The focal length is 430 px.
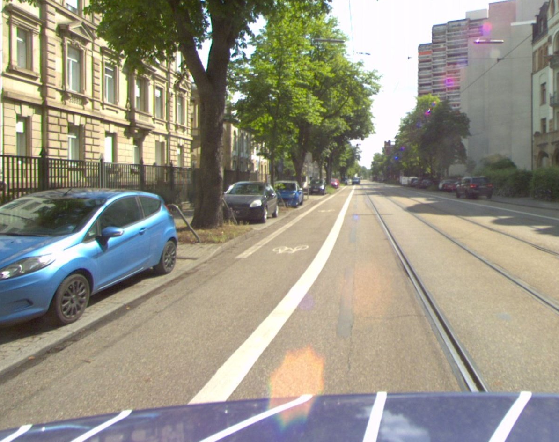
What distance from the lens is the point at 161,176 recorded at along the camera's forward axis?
63.0 feet

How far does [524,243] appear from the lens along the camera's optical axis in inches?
374

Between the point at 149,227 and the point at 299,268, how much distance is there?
104 inches

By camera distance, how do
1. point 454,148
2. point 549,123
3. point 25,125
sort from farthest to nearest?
point 454,148 → point 549,123 → point 25,125

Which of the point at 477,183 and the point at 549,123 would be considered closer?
the point at 477,183

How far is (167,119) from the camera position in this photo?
110 feet

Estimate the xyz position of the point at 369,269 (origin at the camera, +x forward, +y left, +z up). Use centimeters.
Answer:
(768, -168, -89)

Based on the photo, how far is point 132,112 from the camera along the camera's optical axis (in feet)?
93.4

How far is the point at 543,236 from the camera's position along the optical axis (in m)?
10.5

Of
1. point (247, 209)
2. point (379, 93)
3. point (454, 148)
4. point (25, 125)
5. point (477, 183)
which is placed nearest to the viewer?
point (247, 209)

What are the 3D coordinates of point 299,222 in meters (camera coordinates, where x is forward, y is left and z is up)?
(17.09, -0.98, -0.02)

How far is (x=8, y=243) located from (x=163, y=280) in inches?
94.0

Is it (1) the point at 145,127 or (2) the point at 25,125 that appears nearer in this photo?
(2) the point at 25,125

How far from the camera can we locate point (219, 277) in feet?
27.1

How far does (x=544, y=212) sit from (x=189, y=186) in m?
17.0

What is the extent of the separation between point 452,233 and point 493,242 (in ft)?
6.40

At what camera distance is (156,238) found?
7.55 meters

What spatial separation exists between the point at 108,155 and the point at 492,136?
46.2 m

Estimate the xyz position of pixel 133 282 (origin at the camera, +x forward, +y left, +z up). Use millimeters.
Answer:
(6908, 1949, -844)

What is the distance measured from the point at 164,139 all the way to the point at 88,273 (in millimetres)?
28671

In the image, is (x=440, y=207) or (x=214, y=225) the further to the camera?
(x=440, y=207)

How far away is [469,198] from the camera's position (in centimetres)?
2920

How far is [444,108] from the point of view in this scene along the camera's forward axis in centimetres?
5401
